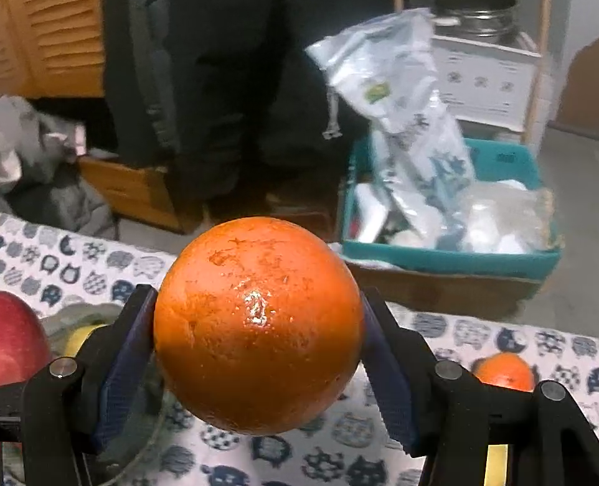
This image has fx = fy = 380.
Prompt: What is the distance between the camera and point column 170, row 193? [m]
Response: 0.921 meters

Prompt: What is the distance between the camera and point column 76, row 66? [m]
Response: 0.704 meters

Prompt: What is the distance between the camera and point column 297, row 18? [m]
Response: 0.502 meters

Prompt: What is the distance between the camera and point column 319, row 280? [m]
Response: 0.094 meters

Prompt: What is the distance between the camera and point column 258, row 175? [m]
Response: 0.754 meters

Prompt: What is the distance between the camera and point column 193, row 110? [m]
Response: 0.555 meters

